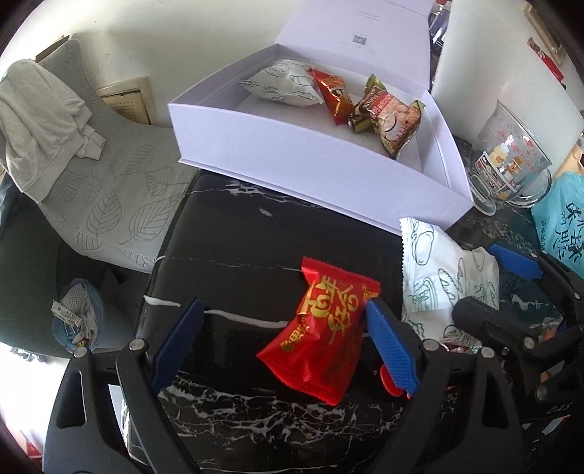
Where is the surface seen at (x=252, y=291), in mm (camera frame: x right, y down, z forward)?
(-20, 34, 131)

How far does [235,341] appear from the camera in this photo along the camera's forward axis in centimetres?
11.5

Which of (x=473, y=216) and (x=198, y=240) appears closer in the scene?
(x=198, y=240)

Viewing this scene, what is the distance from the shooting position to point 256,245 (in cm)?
14.5

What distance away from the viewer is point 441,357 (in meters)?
0.06

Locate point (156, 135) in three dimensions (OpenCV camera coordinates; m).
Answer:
(-0.428, -0.328, 0.601)

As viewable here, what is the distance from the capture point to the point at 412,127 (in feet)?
0.56

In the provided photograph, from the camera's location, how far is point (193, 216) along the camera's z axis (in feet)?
0.50

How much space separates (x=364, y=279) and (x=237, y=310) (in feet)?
0.25

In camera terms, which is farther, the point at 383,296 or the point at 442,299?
the point at 383,296

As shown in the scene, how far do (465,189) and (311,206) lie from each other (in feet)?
0.39

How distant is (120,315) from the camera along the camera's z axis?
651mm

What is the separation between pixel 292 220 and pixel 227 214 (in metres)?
0.05

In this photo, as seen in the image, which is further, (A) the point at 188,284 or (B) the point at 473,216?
(B) the point at 473,216

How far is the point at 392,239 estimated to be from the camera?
15.8 centimetres

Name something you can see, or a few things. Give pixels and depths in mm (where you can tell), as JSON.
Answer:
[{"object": "red snack packet", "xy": [325, 328], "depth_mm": 99}, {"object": "teal bag", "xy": [562, 226]}, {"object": "black marble table", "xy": [248, 255], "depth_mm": 141}, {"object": "chair", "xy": [120, 204], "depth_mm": 463}]

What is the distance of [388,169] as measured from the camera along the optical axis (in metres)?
0.12

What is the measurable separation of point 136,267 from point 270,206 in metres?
0.45
